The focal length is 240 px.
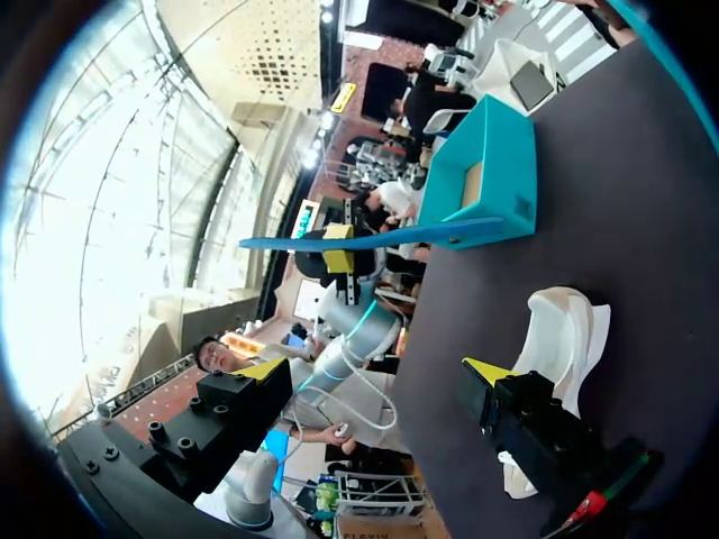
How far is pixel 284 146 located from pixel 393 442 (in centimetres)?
669.2

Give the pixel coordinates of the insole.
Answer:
(382,236)

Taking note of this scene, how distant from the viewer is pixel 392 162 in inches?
170.20

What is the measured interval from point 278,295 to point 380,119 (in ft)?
19.746

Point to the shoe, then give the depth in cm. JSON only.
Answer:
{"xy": [562, 331], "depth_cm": 20.3}

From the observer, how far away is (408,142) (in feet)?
14.321

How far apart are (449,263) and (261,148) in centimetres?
654.1

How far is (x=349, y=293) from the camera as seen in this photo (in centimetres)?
29.1

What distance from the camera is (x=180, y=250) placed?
159.48 inches

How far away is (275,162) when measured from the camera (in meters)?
5.505

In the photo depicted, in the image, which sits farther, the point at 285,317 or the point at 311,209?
the point at 285,317

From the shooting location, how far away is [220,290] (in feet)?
18.350

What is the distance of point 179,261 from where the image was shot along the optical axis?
4061 mm

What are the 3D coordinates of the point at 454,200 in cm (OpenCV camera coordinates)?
(26.0, -25.1, 72.7)

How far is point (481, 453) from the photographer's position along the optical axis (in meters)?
0.322

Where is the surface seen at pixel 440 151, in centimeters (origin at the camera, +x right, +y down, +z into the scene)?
(20.5, -39.6, 65.3)

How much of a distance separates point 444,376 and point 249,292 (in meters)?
7.131

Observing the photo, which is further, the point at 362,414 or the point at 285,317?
the point at 285,317

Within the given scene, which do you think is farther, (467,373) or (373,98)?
(373,98)
